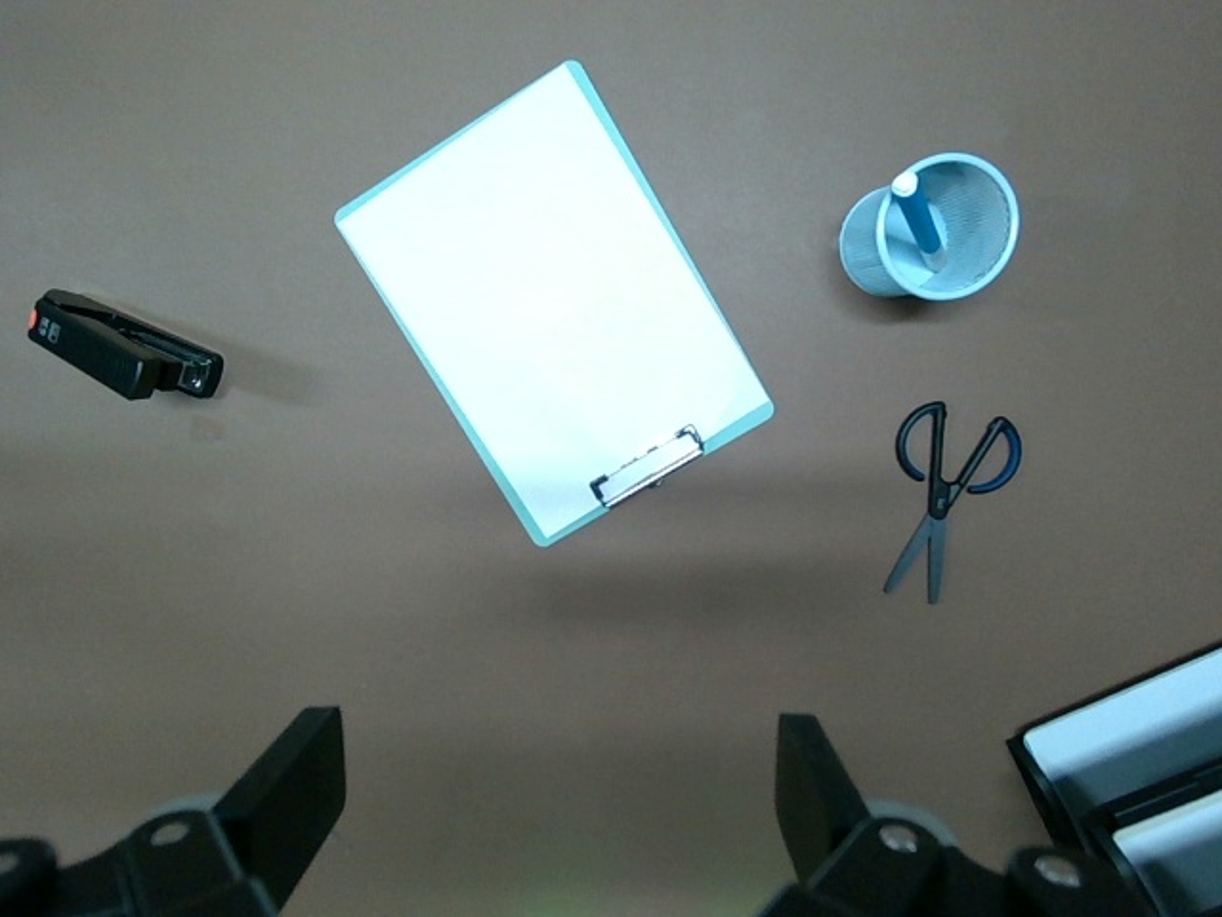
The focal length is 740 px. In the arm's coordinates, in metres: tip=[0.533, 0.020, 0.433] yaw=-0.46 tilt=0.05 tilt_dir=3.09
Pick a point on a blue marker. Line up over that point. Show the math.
Blue marker: pixel (905, 190)
Where the gripper would land: (620, 463)
Error right in the picture ≈ 0.177 m
Error up in the picture ≈ 0.183 m
Picture right, in the arm's axes = (cos(yaw), sin(yaw)) = (cos(-0.46), sin(-0.46)) = (0.896, -0.444)
Picture up, in the arm's axes = (-sin(yaw), cos(yaw)) = (0.444, 0.896)
Move = error right * picture right + error up * picture up = 0.177 * (0.896, -0.444) + 0.183 * (0.444, 0.896) = (0.240, 0.085) m
Target = tip + move = (0.533, 0.020) + (0.240, 0.085) = (0.773, 0.105) m
Length of the move = sqrt(0.240^2 + 0.085^2) = 0.255 m
Already lined up (within 0.02 m)? 0.255 >= 0.02, so no
